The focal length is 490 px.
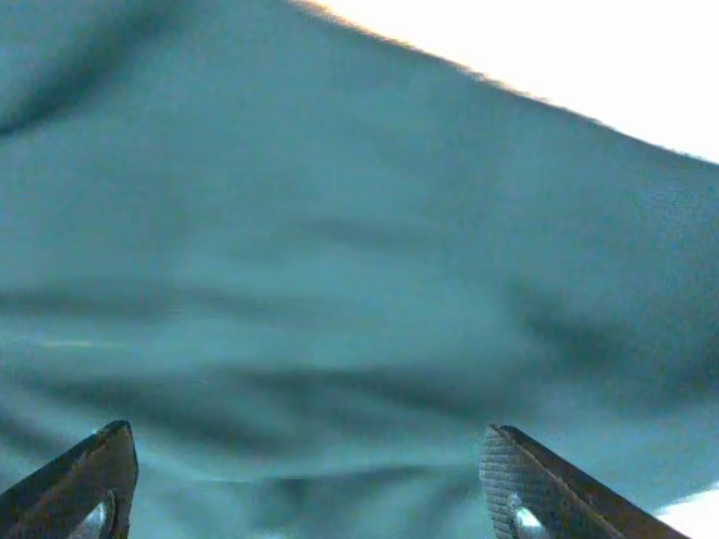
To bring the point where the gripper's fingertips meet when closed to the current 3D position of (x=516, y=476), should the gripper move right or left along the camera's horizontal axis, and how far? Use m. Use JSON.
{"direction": "right", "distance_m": 0.034}

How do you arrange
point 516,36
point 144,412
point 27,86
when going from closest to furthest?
point 516,36, point 27,86, point 144,412

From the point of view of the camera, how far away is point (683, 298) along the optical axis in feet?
0.57

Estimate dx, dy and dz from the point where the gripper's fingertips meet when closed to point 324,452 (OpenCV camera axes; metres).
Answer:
(-0.007, 0.044, 0.112)

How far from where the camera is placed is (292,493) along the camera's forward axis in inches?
8.44

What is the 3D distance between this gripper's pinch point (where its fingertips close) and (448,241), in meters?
0.10

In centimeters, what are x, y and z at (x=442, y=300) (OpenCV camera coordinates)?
(3.1, 1.1, 18.6)

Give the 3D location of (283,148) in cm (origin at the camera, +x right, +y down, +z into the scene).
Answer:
(-2.9, -4.5, 18.0)

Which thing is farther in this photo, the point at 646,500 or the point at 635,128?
the point at 646,500

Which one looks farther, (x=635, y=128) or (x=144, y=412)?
(x=144, y=412)

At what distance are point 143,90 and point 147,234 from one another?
0.186 feet

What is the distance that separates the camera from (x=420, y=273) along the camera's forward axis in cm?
18.4

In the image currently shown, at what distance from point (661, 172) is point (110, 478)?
179 mm

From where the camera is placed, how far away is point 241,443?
8.32 inches

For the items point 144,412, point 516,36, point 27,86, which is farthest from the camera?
point 144,412

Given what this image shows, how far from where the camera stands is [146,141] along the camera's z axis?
186 mm

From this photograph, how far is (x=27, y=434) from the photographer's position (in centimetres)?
22.5

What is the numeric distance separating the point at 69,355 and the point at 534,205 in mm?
208

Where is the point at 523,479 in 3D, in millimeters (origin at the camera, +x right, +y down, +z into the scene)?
(26, 34, 81)

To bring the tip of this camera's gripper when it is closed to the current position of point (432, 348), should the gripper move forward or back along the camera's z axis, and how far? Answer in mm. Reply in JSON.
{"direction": "forward", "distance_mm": 96}

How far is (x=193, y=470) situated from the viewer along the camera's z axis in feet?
0.72

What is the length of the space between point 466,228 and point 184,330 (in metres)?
0.12

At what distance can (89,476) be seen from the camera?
0.07 metres

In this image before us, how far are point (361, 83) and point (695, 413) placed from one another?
0.552 feet

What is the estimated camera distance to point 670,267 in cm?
17.3

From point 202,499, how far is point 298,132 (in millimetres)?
173

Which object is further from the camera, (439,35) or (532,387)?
(532,387)
